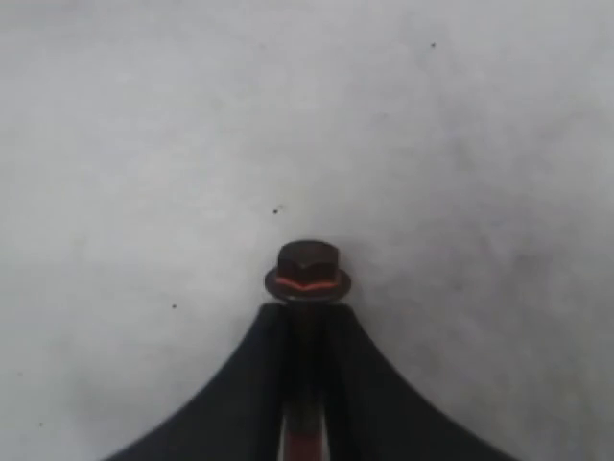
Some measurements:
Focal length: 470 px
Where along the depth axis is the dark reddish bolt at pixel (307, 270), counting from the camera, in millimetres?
108 mm
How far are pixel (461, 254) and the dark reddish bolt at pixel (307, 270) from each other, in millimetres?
39 mm
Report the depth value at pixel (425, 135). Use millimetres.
111 mm
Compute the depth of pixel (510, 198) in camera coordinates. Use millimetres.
113 mm
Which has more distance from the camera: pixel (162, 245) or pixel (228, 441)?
Pixel (162, 245)
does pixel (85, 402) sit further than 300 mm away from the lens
No
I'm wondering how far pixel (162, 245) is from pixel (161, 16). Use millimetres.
55 mm
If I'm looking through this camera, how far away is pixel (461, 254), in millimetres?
116 mm
